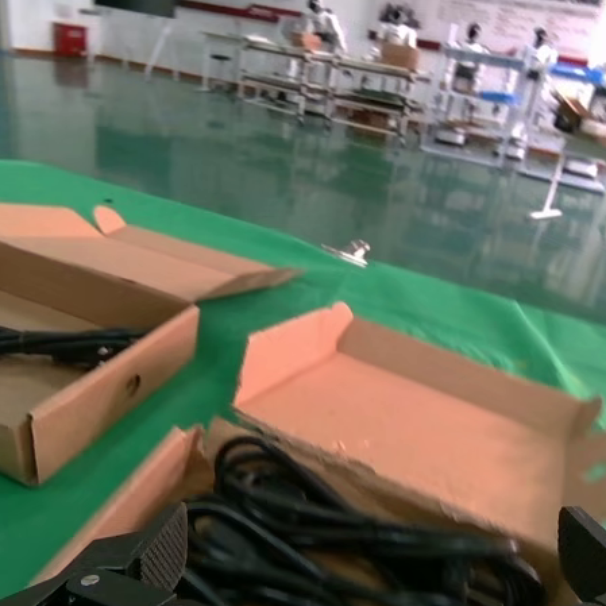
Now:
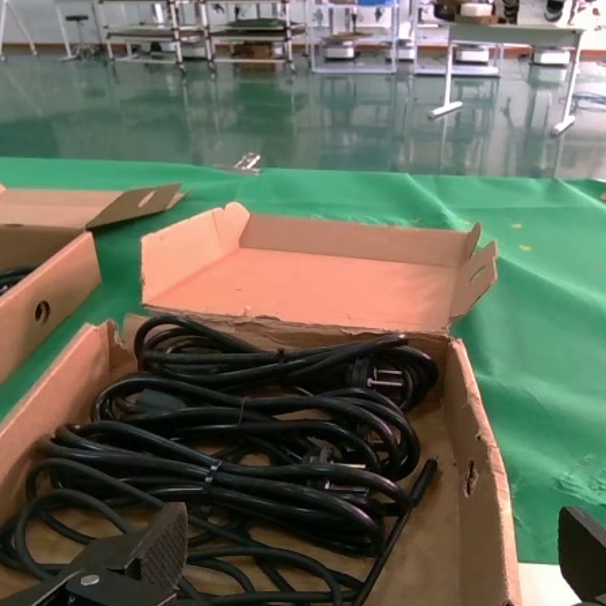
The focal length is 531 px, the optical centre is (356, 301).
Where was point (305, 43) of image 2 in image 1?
[419, 122]
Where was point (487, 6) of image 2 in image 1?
out of view
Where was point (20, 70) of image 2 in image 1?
[160, 92]
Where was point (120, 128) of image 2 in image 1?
[231, 162]
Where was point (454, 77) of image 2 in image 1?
[558, 185]
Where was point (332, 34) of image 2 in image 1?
[447, 119]
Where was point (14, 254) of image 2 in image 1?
[120, 306]
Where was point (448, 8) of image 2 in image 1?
[569, 121]
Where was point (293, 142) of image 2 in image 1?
[385, 210]
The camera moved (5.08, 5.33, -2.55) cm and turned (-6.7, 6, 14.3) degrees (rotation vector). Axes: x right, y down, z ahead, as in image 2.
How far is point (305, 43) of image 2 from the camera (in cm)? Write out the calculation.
Match in image 1: (419, 122)
Lens distortion: small
Corrected for the turn = (419, 122) rotated by (6.7, -6, -14.3) degrees = (309, 47)
Shift in x = 309 - 305 = 4 px, too small to triangulate
Depth by eye ≈ 501.7 cm
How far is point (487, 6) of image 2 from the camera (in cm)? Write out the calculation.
Match in image 1: out of view, so can't triangulate
Depth by eye ≈ 287.6 cm
